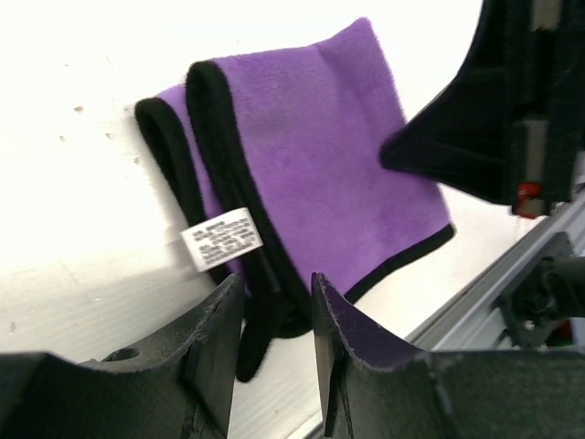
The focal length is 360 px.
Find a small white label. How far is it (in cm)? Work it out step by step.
Location: (220, 240)
Endpoints: (190, 252), (254, 225)
Apparent span = sqrt((254 - 190)^2 + (252 - 225)^2) = 69 px
Real span ≈ 3.2 cm
Distance = focal length * real span / apparent span = 360 * 3.2 / 69 = 16.7 cm
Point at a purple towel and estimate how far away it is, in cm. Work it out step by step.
Location: (291, 123)
Endpoints: (248, 54), (342, 291)
Apparent span = sqrt((342 - 248)^2 + (291 - 54)^2) = 255 px
Real span ≈ 13.8 cm
Distance = focal length * real span / apparent span = 360 * 13.8 / 255 = 19.5 cm
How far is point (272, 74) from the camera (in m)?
0.189
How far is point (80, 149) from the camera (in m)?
0.153
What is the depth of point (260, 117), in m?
0.184
